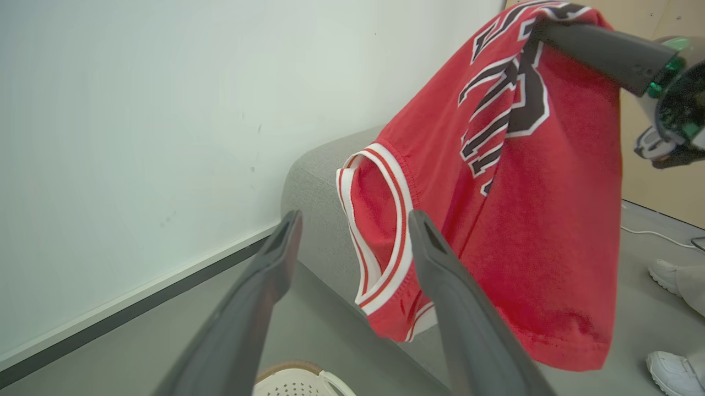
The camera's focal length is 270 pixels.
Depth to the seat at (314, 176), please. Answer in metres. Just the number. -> 0.493
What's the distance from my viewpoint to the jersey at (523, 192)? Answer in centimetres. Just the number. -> 17.5
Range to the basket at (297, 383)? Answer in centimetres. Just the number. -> 40.0
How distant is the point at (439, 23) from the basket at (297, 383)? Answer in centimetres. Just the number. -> 111.0
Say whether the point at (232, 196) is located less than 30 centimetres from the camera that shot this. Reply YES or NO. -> NO.
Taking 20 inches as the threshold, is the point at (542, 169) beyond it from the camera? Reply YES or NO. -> NO.
